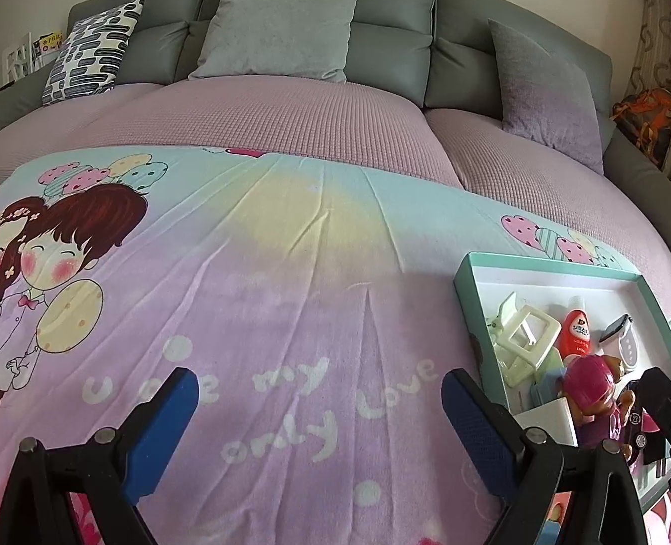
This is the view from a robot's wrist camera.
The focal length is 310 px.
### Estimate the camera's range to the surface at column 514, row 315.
approx. 182 mm

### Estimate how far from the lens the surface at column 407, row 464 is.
approx. 135 mm

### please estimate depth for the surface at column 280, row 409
approx. 149 mm

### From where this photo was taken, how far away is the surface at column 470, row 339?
approx. 193 mm

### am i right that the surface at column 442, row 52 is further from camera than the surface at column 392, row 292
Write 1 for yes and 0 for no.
1

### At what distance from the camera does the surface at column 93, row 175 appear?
approx. 270 mm

